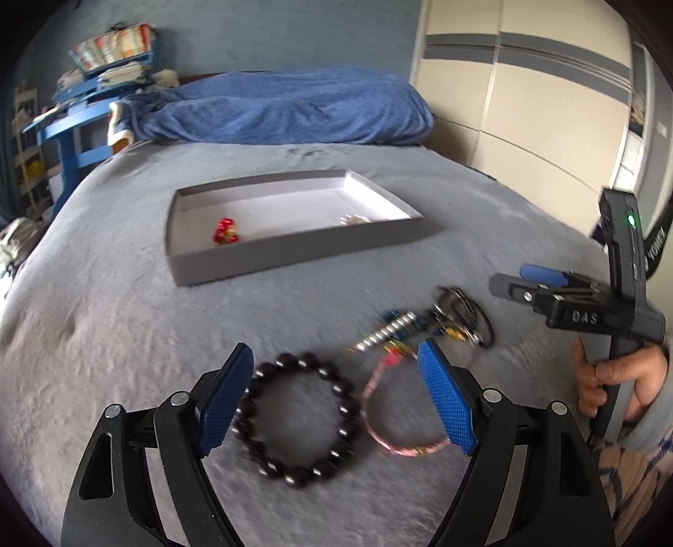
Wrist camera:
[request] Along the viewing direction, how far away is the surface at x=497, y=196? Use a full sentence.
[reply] Judging by eye, the surface at x=497, y=196 is 0.607 meters from the camera.
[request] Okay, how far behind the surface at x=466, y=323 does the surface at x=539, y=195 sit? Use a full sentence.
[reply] The range offset of the surface at x=539, y=195 beyond the surface at x=466, y=323 is 0.785 meters.
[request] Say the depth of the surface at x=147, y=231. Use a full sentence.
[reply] The surface at x=147, y=231 is at a depth of 0.279 meters.
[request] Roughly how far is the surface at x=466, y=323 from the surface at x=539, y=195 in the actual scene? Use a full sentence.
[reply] The surface at x=539, y=195 lies at a distance from the surface at x=466, y=323 of about 1.320 meters.
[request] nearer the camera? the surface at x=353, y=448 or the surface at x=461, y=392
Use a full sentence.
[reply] Comparing how far the surface at x=353, y=448 and the surface at x=461, y=392 are from the camera, the nearer is the surface at x=461, y=392.
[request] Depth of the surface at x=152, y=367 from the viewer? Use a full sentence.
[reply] The surface at x=152, y=367 has a depth from the camera of 0.144 meters.
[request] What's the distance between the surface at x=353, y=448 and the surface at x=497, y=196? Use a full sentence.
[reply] The vector from the surface at x=353, y=448 to the surface at x=497, y=196 has a length of 0.736 meters.
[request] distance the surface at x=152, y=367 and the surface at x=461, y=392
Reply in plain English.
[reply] Straight-line distance, the surface at x=152, y=367 to the surface at x=461, y=392: 0.190 meters.
